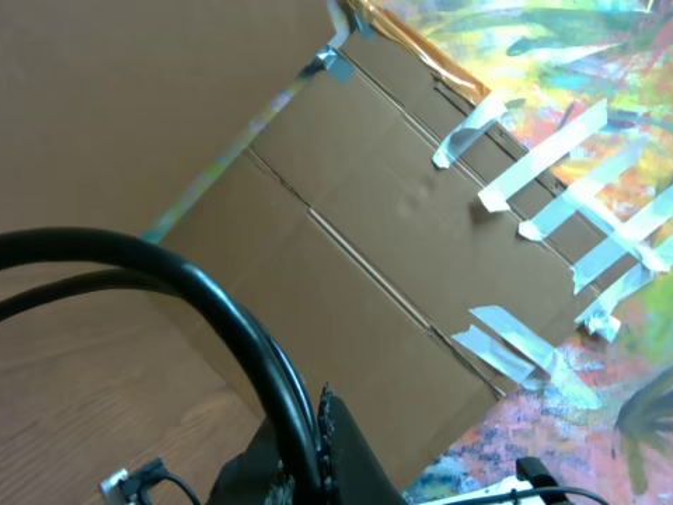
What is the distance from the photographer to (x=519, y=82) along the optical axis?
3.325 ft

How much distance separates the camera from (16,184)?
60.6 centimetres

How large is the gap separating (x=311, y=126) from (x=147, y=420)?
69.2cm

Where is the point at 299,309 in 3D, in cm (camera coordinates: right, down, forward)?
(-8.7, 13.1, 104.9)

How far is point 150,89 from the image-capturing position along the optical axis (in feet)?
2.217

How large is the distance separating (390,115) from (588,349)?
669mm

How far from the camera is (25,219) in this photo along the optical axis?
672 mm

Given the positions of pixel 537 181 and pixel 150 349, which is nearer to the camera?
pixel 150 349

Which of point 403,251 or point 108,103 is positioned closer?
point 108,103

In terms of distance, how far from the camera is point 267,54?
85.2 cm

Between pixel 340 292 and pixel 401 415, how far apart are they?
30.9cm

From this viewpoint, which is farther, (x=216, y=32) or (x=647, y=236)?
(x=647, y=236)

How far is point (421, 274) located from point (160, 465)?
716 mm

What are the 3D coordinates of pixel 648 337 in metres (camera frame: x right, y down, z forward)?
(0.666, 0.182, 0.994)

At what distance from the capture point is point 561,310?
1.000 m

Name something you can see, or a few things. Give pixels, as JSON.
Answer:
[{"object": "cables", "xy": [77, 246]}]

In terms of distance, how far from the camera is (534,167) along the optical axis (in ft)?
3.298

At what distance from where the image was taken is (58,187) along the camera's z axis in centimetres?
67.7
